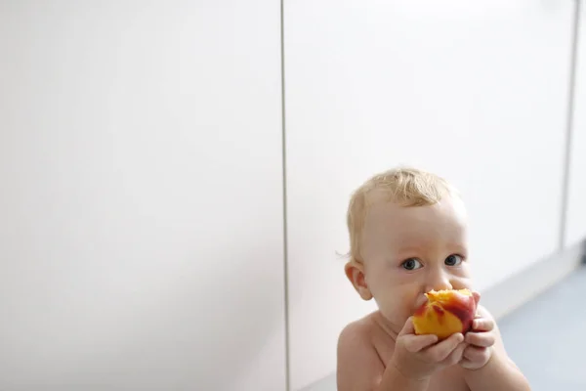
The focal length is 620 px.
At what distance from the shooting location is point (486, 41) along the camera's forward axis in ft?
3.54

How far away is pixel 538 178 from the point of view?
4.25ft

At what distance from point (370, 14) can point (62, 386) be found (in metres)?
0.59

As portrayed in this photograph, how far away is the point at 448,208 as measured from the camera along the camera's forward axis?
0.67 meters

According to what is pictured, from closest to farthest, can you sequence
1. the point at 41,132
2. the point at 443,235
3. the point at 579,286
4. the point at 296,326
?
1. the point at 41,132
2. the point at 443,235
3. the point at 296,326
4. the point at 579,286

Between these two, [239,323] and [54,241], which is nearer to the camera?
[54,241]

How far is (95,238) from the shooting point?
1.93ft

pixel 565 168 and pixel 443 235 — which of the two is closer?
pixel 443 235

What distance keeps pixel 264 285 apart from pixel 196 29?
12.4 inches

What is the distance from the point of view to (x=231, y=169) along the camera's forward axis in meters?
0.70

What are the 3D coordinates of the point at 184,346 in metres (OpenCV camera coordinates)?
(-0.12, 0.16, 0.68)

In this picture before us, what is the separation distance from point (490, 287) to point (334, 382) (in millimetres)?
428

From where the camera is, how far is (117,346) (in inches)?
24.6

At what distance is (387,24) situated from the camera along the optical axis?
0.87m

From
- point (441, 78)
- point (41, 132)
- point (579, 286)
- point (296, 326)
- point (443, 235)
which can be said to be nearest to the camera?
point (41, 132)

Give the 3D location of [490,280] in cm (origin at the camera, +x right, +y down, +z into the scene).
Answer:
(37, 16, 116)

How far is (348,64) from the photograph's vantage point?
2.70 feet

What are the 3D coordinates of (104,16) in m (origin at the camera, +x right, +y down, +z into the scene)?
(-0.17, -0.16, 0.56)

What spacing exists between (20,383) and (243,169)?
1.03 feet

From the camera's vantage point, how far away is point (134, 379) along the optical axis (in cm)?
64

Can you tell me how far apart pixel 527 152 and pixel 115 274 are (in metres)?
0.91

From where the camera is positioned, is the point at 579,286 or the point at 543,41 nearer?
the point at 543,41

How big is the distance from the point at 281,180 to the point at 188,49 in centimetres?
21
